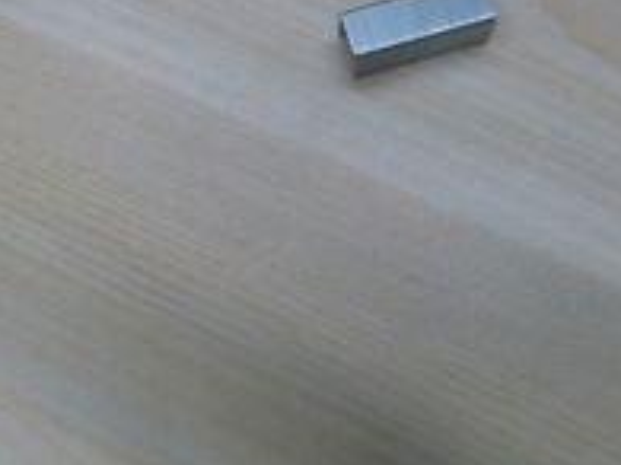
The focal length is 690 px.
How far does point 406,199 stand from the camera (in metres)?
0.16

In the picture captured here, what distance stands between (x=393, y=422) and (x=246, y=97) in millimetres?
84

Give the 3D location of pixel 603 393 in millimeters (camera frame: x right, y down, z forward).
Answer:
(61, 34, 148)

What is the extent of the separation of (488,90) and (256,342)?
81mm

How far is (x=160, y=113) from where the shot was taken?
6.72 inches

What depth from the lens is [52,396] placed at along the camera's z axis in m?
0.15

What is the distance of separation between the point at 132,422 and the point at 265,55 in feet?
0.31

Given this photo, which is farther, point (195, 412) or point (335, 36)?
point (335, 36)

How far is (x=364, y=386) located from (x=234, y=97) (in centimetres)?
7.6

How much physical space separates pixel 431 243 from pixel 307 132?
0.04 metres

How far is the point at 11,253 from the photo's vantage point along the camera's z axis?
16.1 cm

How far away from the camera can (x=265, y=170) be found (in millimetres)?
165

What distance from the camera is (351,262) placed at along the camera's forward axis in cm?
15.8

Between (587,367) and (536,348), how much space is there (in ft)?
0.04

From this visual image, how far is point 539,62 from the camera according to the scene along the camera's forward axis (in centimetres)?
17.2

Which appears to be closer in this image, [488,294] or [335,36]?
[488,294]

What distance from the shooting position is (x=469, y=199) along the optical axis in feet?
0.53

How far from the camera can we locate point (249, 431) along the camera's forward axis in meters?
0.15

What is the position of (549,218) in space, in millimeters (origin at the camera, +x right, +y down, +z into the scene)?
(53, -3, 160)

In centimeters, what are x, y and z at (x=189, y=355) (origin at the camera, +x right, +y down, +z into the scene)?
(-2.7, 2.7, 15.2)
